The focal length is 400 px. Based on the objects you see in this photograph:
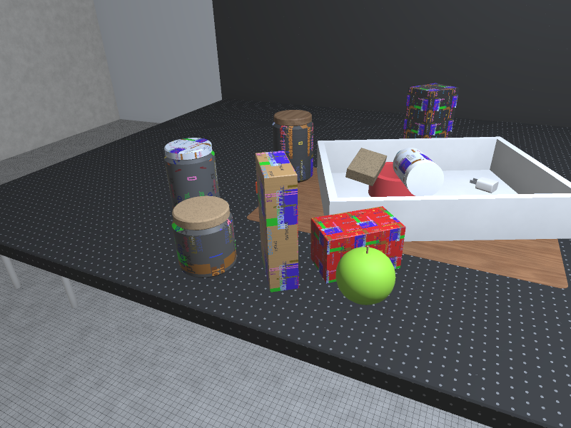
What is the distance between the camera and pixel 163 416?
4.296 ft

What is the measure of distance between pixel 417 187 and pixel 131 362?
1.33 meters

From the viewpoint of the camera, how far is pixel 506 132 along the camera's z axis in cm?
113.7

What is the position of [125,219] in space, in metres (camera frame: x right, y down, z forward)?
(-0.298, 0.010, 0.735)

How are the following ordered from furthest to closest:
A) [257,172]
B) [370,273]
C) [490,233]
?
[490,233] > [257,172] > [370,273]

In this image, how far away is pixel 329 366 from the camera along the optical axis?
454mm

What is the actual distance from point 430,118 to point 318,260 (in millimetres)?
486

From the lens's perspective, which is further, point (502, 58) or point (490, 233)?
point (502, 58)

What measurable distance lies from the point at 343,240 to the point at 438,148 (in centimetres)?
46.3

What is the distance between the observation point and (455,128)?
1.18 metres

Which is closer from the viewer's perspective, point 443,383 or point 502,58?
point 443,383

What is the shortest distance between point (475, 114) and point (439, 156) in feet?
1.64

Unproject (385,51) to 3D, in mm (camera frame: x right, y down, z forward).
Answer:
(324, -528, 1286)

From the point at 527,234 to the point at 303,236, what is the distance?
0.36 meters

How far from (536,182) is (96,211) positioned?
0.82 metres

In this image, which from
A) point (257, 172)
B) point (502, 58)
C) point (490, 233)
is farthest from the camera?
point (502, 58)

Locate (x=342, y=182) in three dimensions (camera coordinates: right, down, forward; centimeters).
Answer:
(12.2, -6.8, 84.9)

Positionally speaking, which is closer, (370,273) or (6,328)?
(370,273)

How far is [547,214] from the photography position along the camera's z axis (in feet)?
2.03

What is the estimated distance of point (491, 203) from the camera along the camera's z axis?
0.61m

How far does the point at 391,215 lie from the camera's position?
573mm

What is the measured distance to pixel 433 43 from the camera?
1.22 m

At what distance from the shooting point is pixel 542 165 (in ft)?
2.34
